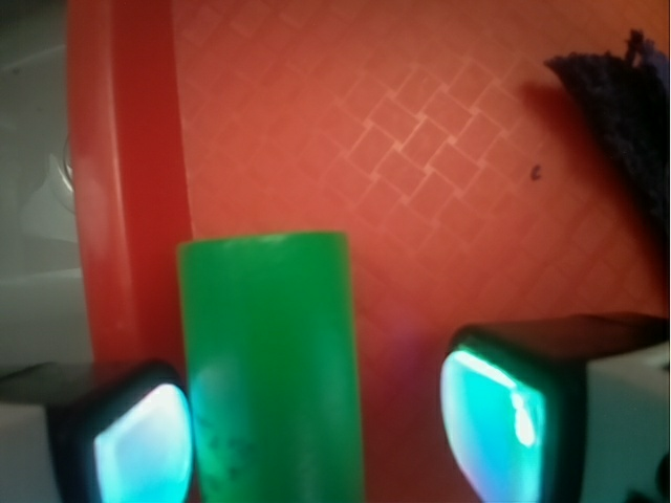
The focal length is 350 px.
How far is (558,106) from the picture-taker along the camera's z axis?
7.0cm

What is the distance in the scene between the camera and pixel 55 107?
5.29 inches

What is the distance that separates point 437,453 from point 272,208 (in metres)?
0.063

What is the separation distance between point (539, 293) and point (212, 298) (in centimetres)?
6.5

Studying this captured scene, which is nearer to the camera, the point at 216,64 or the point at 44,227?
the point at 216,64

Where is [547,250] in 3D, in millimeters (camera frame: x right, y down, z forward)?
(48, -1, 70)

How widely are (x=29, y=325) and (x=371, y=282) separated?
145mm

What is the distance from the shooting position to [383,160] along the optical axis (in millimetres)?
72

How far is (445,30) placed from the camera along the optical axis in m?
0.071

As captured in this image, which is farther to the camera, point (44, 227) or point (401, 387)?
point (44, 227)

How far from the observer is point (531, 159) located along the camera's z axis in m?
0.070

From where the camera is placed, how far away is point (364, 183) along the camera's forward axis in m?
0.072

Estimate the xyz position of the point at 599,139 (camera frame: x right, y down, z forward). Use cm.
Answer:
(5.8, -2.4, 6.7)

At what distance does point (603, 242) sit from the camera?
6.9 centimetres

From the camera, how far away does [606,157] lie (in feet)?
0.227

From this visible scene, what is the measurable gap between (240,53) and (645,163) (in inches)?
3.40

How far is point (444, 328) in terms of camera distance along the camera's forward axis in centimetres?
7.1

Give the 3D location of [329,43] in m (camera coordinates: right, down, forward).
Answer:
(0.002, -0.046, 0.072)

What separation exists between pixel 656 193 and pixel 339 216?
65mm

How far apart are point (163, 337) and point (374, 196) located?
0.050 meters

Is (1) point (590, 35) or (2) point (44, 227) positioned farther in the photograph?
(2) point (44, 227)
